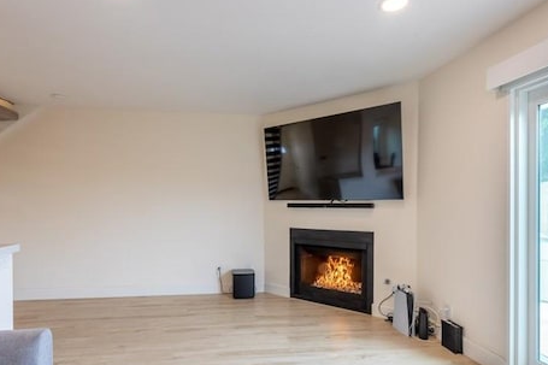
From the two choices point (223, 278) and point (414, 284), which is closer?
point (414, 284)

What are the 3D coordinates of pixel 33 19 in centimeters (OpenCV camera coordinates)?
(-151, -101, 224)

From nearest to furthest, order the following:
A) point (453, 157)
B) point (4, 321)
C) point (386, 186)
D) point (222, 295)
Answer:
point (4, 321) → point (453, 157) → point (386, 186) → point (222, 295)

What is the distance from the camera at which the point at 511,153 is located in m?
2.40

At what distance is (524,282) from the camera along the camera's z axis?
92.1 inches

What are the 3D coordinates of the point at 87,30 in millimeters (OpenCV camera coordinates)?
(-1243, -1002, 2392)

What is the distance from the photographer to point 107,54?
278cm

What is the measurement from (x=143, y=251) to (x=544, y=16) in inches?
172

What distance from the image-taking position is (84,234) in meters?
4.35

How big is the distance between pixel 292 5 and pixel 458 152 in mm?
1751

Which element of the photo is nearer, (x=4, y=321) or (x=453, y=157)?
(x=4, y=321)

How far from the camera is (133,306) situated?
12.9 feet

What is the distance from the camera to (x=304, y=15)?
7.35 ft

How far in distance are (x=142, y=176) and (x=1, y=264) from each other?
236 cm

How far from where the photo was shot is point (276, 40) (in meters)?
2.58

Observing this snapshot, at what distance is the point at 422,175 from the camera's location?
11.2 ft

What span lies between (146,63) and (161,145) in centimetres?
175

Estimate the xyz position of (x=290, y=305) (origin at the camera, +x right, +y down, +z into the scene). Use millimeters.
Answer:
(194, 1433, 4052)

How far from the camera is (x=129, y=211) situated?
448cm

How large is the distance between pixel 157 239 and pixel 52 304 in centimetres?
140

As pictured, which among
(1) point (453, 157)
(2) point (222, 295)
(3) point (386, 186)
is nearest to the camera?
(1) point (453, 157)

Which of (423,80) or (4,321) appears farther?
(423,80)

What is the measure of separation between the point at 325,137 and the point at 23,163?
12.0 ft
